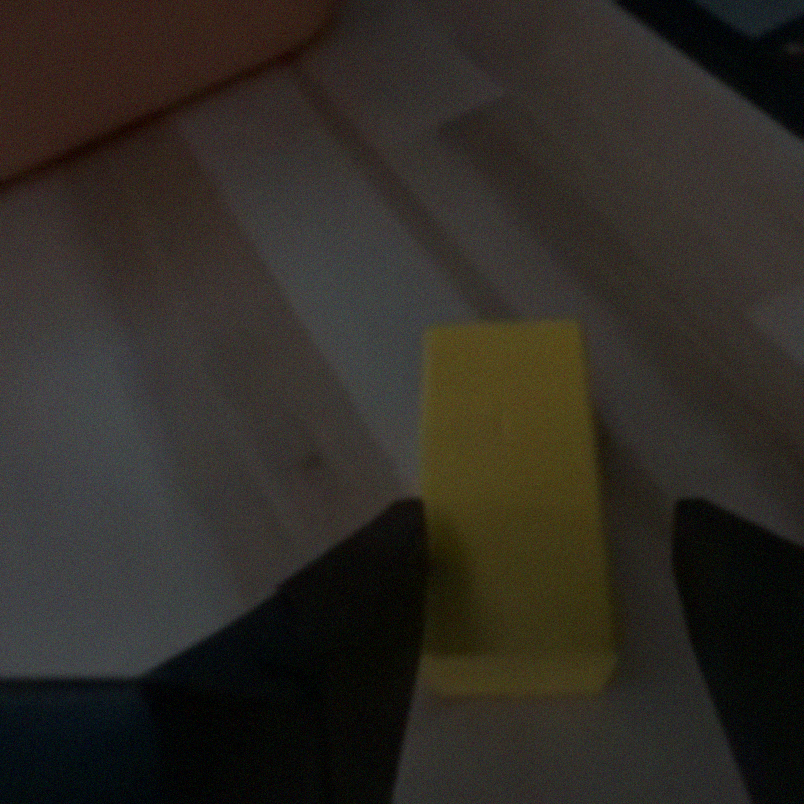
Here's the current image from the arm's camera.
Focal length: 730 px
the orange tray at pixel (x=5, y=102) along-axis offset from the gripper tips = 11 cm
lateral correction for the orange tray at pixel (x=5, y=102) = left
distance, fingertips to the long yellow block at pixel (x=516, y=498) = 1 cm
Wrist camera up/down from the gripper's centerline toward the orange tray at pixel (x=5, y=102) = up
